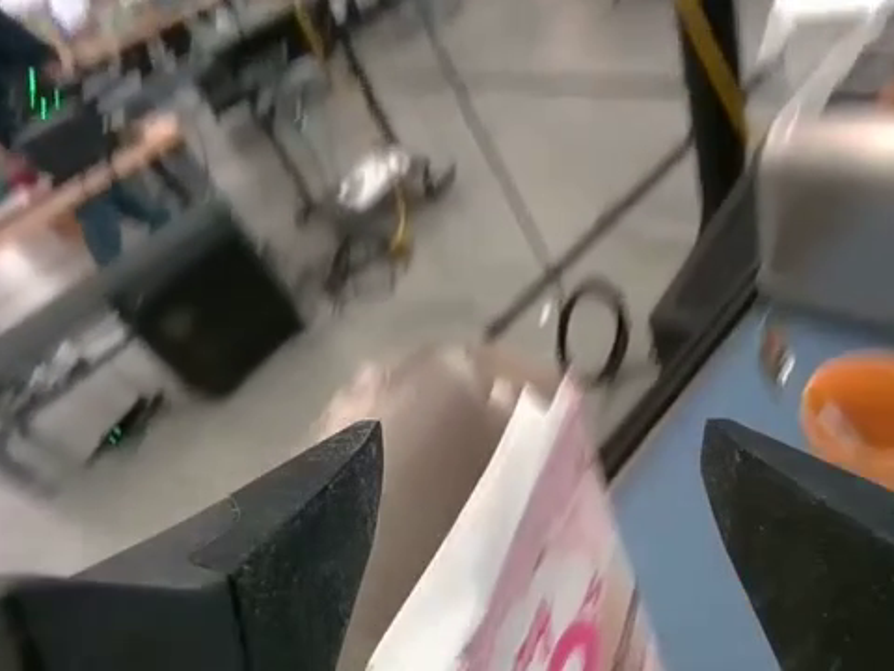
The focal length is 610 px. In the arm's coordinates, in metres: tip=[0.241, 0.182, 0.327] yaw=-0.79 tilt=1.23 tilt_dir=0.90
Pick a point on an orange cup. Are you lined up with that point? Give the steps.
Orange cup: at (881, 403)
Spot straight below the gripper: below the image
Error right in the image ≈ 0.157 m
Error up in the image ≈ 0.197 m
Image right, in the arm's axes = (cos(yaw), sin(yaw)) = (cos(-0.79), sin(-0.79)) = (0.704, -0.710)
Image up, in the arm's axes = (-sin(yaw), cos(yaw)) = (0.710, 0.704)
Move = error right × image right + error up × image up = 0.157 × (0.704, -0.710) + 0.197 × (0.710, 0.704) = (0.250, 0.027) m
Target = tip + move = (0.241, 0.182) + (0.250, 0.027) = (0.491, 0.209) m
Length of the move = √(0.250² + 0.027²) = 0.251 m
Lined up (within 0.02 m)? 0.251 ≥ 0.02, so no
